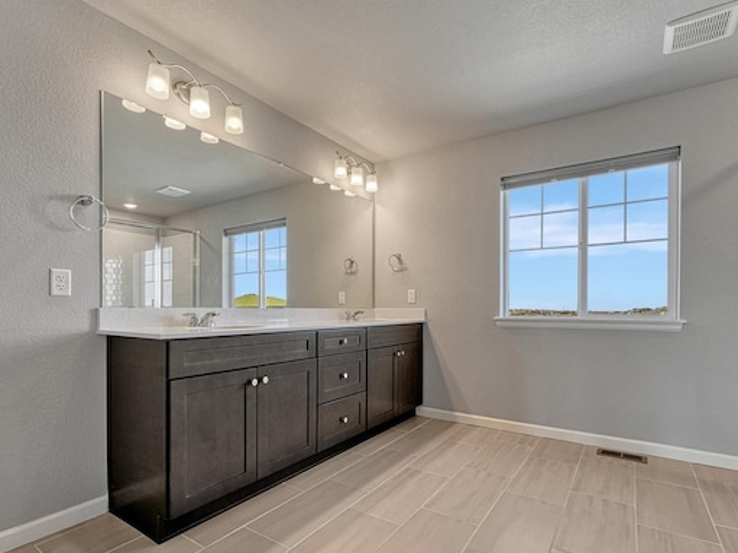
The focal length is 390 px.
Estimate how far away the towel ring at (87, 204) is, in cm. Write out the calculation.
Edge pixels: (68, 213), (109, 213)
True size ~ 19.3 cm
Apparent size = 109 - 68 = 41 px
Distance = focal length * true size / apparent size = 390 * 19.3 / 41 = 183.6 cm
